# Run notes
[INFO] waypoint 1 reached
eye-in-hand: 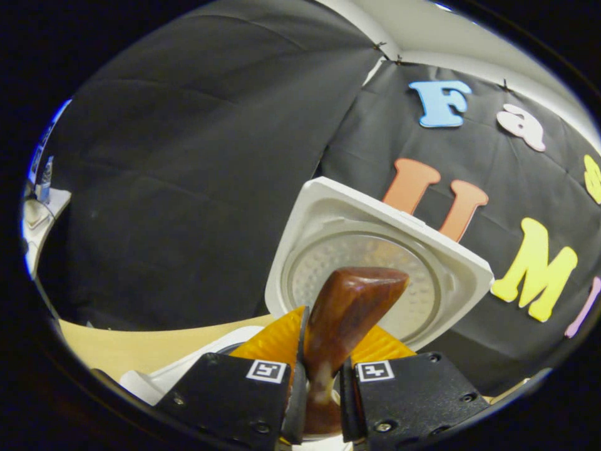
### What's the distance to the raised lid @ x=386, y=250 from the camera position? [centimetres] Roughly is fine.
20 cm.

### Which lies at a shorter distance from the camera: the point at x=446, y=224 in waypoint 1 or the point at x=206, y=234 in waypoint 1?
The point at x=446, y=224 in waypoint 1.

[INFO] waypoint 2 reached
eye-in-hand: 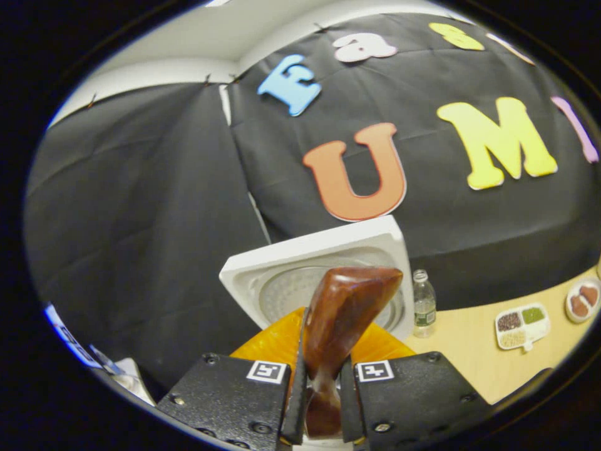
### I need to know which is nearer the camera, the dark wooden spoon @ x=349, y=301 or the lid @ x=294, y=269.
The dark wooden spoon.

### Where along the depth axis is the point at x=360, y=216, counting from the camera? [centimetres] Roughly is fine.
55 cm.

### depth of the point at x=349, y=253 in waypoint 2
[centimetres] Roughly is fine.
20 cm.

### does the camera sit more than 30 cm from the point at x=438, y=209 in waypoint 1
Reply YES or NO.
YES.

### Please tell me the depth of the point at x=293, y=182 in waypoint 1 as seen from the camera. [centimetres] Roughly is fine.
67 cm.

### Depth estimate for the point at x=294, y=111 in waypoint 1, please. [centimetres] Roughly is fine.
63 cm.

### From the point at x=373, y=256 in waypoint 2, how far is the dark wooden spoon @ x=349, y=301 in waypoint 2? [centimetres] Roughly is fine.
14 cm.

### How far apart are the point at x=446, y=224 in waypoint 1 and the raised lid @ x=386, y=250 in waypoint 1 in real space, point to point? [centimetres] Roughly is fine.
42 cm.

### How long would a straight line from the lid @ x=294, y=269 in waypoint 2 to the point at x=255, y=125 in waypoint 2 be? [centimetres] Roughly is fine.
64 cm.

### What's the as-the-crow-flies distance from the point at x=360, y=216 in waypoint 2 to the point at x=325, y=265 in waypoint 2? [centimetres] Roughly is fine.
38 cm.

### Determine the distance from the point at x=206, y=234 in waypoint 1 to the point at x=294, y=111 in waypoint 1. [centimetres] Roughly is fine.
62 cm.

